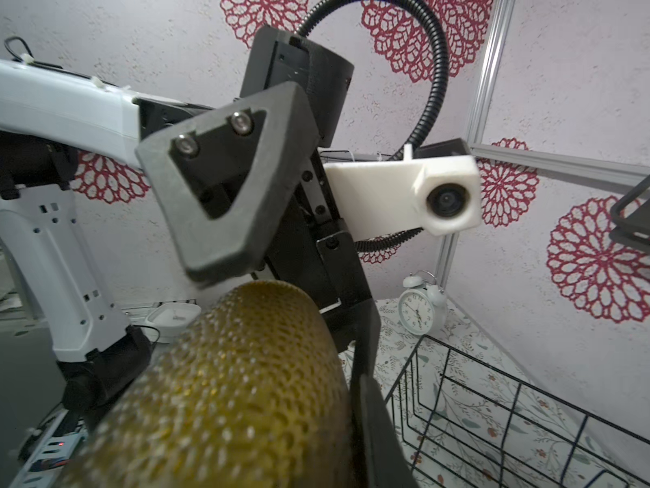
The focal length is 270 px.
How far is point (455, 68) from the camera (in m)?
0.696
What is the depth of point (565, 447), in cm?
46.0
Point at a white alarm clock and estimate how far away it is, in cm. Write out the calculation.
Location: (423, 299)
Edges: (398, 305), (446, 300)
Size in the image = sqrt((446 - 398)**2 + (305 - 300)**2) = 48 px
Real size ~ 11.9 cm
Depth = focal length * real size / size in the image = 270 * 11.9 / 48 = 66.9 cm
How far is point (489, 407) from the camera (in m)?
0.515
